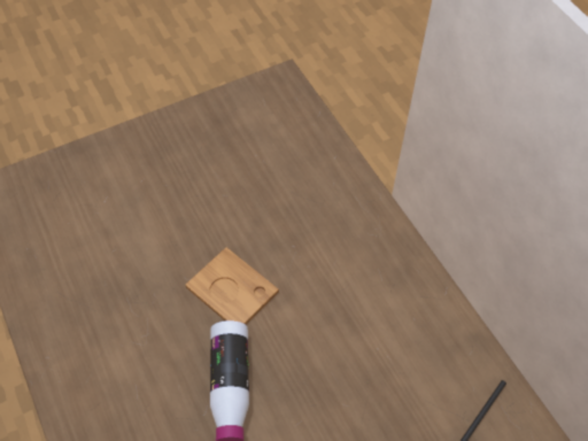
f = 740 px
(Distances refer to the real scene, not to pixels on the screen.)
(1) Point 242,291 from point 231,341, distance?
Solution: Around 8.8 cm
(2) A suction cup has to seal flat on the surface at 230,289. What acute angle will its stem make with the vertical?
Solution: Around 1°
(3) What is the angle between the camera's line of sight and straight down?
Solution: Around 33°
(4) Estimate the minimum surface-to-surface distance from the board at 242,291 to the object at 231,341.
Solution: Around 0.5 cm
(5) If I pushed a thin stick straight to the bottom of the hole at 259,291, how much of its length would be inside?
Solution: Around 0.5 cm
